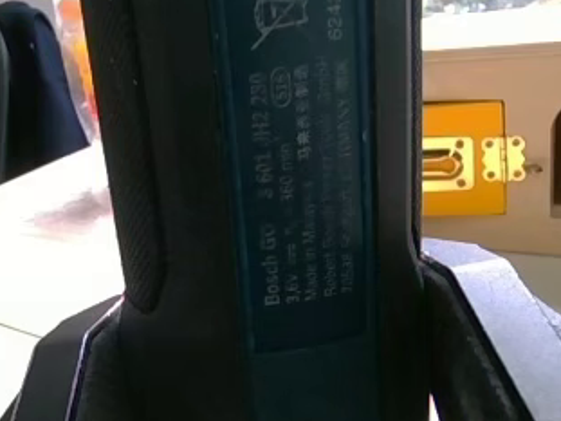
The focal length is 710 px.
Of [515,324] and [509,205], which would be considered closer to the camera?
[515,324]

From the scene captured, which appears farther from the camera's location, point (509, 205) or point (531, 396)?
point (509, 205)

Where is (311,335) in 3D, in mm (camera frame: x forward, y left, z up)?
(73, -3, -13)

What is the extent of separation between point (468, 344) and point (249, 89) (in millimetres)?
32

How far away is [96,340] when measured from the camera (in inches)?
3.09

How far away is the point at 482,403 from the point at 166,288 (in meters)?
0.03

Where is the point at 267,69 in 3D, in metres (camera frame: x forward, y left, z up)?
(0.066, 0.001, 0.013)

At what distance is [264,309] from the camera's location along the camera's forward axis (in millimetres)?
71

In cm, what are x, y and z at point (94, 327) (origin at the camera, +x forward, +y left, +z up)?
(8.1, 2.2, -1.4)

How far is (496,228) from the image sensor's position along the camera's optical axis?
0.45 meters

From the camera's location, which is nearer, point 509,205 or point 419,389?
point 419,389

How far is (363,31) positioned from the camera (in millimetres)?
67

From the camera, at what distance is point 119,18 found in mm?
67

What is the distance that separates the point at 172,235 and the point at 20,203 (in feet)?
2.27

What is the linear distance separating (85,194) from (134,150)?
676 mm

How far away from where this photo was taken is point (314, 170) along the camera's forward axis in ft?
0.23

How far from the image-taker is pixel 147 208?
0.231ft

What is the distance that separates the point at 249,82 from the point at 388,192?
1.8 cm

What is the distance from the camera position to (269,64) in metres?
0.07

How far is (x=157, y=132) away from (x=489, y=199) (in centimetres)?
40.3

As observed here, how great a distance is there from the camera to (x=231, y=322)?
7.1 centimetres
